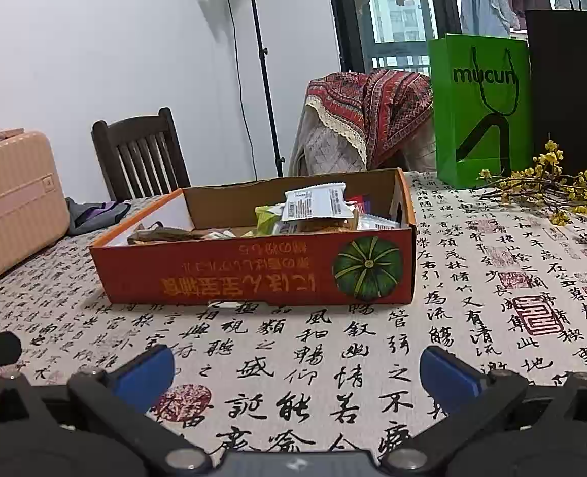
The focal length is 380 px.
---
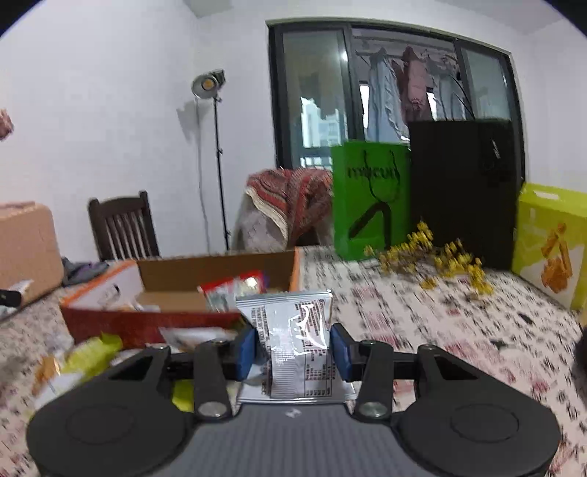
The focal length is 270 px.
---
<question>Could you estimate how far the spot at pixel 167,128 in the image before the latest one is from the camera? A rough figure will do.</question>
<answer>~130 cm</answer>
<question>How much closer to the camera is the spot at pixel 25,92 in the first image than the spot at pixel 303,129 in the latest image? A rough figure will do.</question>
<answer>128 cm</answer>
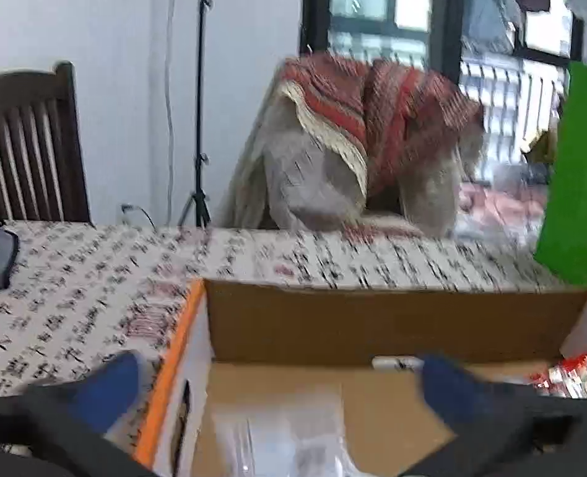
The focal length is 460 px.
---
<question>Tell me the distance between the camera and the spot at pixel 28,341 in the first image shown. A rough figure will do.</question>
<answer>~33 cm</answer>
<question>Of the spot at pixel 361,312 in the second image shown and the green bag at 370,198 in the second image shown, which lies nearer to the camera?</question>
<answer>The spot at pixel 361,312 in the second image shown</answer>
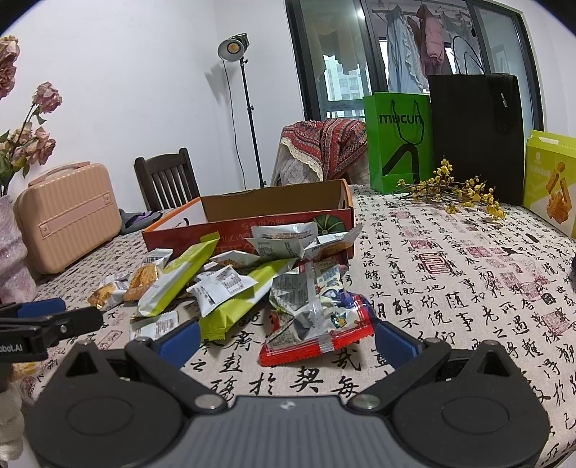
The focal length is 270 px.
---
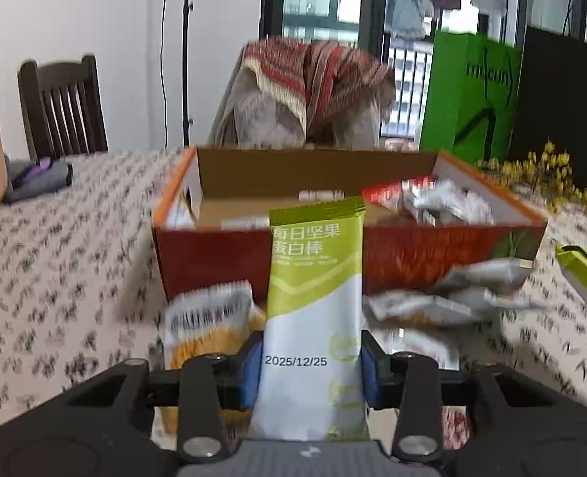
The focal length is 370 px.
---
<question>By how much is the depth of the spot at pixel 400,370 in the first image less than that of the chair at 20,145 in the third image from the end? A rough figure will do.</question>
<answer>54 cm</answer>
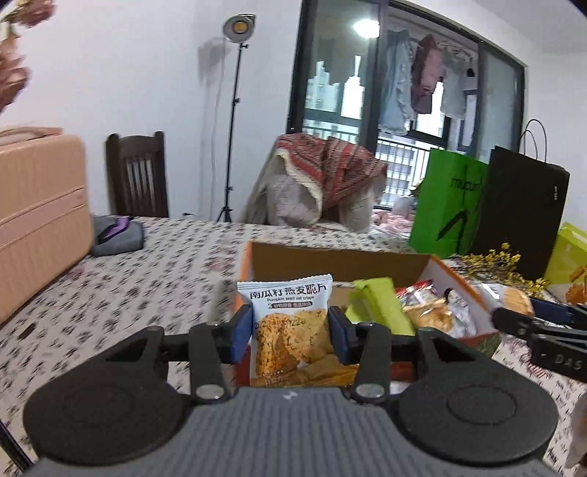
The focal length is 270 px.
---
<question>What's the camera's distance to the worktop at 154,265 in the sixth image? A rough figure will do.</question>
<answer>~45 cm</answer>
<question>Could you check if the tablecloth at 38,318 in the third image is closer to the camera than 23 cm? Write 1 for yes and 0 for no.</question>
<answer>0</answer>
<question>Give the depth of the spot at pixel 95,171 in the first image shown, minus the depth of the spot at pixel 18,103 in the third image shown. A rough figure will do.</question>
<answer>23 cm</answer>
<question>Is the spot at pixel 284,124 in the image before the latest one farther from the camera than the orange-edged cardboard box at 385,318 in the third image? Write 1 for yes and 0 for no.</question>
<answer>1</answer>
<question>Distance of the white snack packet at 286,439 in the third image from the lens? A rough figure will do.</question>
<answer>~27 cm</answer>
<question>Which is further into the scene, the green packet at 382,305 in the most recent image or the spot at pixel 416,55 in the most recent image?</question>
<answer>The spot at pixel 416,55 in the most recent image</answer>
